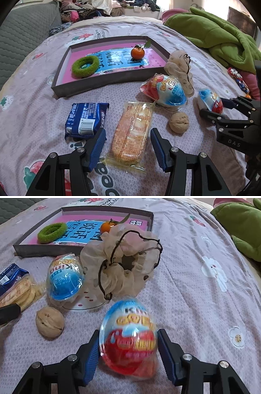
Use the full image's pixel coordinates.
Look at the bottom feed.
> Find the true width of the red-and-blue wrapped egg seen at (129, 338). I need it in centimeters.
4.8
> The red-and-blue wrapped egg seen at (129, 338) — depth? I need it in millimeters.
91
